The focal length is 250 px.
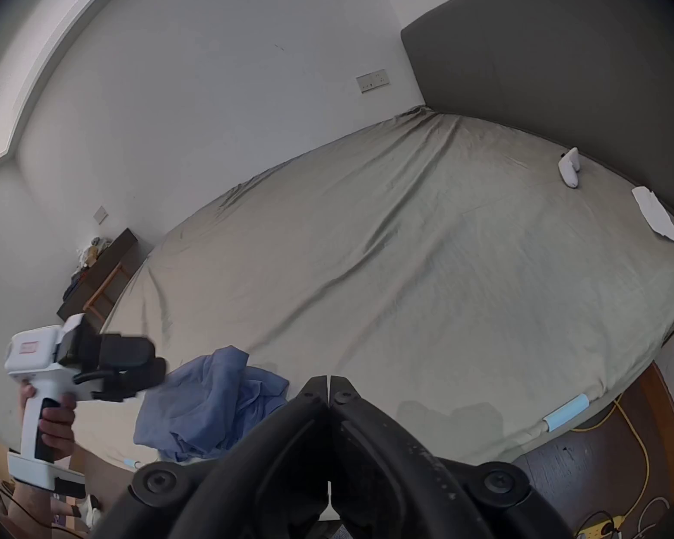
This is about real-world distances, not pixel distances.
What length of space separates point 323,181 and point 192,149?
1.045 meters

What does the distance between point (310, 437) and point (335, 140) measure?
4.766 feet

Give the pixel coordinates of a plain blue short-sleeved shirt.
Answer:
(210, 402)

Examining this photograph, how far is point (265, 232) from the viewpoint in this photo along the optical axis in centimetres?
68.6

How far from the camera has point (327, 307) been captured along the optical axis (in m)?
0.374

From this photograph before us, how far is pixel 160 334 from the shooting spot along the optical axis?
1.740 feet

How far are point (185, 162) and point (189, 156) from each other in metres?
0.054

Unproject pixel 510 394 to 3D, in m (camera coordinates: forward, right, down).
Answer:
(0.183, 0.172, 0.123)

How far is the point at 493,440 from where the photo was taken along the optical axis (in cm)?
15.9

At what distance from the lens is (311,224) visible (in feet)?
1.966

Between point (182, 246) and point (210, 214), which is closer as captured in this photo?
point (182, 246)

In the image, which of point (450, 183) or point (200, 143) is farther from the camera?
point (200, 143)

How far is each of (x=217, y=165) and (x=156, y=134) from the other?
0.494 meters

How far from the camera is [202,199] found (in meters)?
1.440

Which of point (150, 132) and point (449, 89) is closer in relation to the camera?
point (449, 89)

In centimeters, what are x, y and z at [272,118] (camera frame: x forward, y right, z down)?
(119.9, -36.6, -86.6)

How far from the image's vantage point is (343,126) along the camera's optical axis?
1.267 meters

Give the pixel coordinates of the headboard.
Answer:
[569, 74]

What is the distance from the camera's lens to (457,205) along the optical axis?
0.426 metres
